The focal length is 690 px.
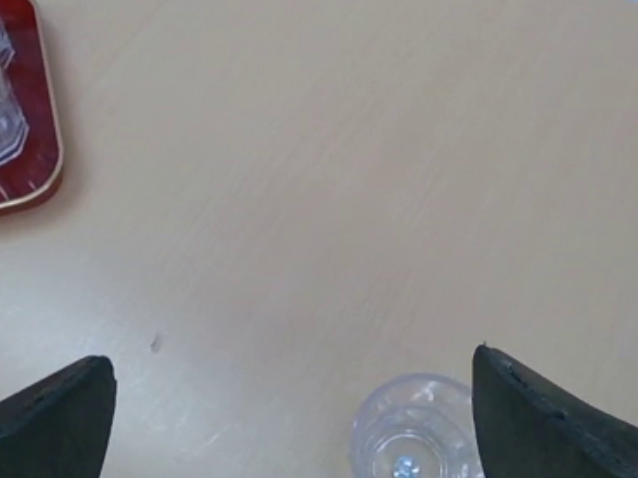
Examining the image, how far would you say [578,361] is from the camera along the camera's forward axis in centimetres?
36.3

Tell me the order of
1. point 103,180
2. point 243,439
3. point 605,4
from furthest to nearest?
1. point 605,4
2. point 103,180
3. point 243,439

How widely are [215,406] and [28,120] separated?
8.48 inches

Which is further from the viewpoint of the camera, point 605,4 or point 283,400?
point 605,4

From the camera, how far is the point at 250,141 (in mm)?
424

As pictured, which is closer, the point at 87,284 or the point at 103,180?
the point at 87,284

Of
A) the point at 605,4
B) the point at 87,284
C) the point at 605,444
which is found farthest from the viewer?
the point at 605,4

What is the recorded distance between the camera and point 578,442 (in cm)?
9.0

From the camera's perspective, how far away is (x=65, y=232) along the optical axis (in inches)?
15.61

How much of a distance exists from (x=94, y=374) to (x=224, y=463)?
223 mm

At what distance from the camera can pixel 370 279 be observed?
15.10 inches

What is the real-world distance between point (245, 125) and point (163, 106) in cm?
5.4

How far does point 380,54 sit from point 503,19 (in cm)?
8.8

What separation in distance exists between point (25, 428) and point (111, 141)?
0.345 meters

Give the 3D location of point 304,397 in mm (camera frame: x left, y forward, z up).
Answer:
(8, 354, -83)

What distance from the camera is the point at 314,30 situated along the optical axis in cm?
46.3

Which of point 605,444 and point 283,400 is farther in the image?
point 283,400

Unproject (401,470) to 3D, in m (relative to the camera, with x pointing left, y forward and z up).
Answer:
(-0.041, 0.335, -0.115)

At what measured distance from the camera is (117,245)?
1.289ft

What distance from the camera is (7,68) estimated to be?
44.1cm

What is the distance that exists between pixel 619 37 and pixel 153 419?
38.0 centimetres

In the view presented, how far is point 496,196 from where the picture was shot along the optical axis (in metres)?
0.407

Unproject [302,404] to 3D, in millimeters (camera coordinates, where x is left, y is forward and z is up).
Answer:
(9, 352, -86)
